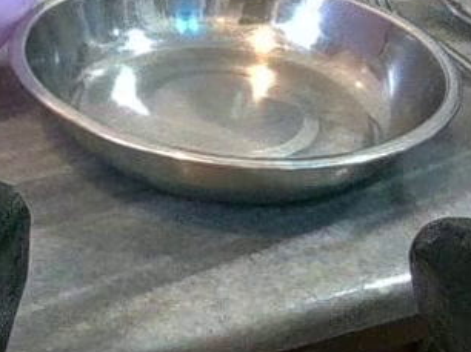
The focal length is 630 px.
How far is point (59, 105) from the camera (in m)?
0.186
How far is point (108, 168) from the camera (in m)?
0.207
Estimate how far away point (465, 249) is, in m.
0.090
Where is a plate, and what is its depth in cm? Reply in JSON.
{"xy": [234, 76], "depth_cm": 25.9}
